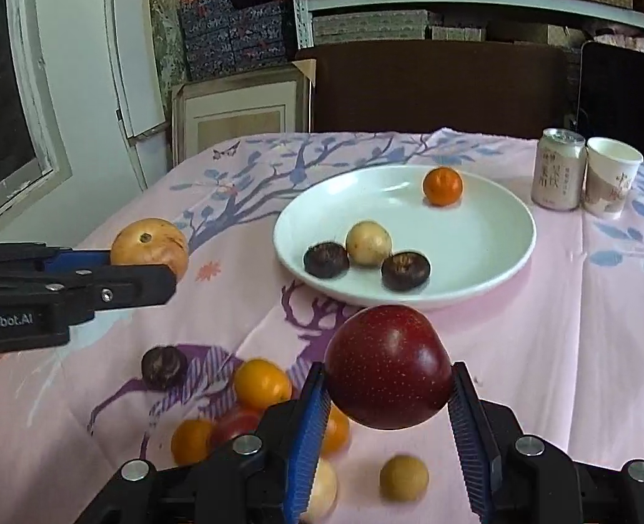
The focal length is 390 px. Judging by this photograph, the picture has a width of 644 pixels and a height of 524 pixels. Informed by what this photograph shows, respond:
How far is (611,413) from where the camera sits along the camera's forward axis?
186mm

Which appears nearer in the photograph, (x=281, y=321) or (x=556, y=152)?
(x=281, y=321)

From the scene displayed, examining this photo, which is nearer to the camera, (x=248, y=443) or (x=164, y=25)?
(x=248, y=443)

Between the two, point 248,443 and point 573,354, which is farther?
point 573,354

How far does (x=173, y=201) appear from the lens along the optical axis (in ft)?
1.865

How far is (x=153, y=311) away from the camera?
36.1 centimetres

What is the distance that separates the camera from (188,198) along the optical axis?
0.570 metres

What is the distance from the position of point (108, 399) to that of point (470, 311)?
1.034 ft

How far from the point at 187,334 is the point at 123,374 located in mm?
72

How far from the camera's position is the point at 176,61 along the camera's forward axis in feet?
4.784

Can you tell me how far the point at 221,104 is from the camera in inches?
53.88

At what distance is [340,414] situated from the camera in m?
0.213

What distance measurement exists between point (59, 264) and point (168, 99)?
1.579 m

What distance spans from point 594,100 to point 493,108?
0.322m

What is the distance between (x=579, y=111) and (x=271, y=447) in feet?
3.818

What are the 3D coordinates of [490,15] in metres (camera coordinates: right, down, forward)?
(0.520, -0.843, 1.011)

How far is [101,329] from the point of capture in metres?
0.349

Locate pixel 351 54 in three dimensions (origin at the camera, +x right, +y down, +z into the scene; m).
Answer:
(0.074, -0.686, 1.147)

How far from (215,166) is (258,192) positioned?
0.614 ft

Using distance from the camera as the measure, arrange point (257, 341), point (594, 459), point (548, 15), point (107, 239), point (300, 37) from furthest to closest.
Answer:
point (300, 37), point (548, 15), point (107, 239), point (257, 341), point (594, 459)

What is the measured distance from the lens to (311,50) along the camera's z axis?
119.6 cm

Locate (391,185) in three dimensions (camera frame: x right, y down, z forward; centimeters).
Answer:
(8.4, -9.5, 46.4)

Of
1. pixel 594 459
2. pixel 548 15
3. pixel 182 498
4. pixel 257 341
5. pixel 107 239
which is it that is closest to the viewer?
pixel 182 498
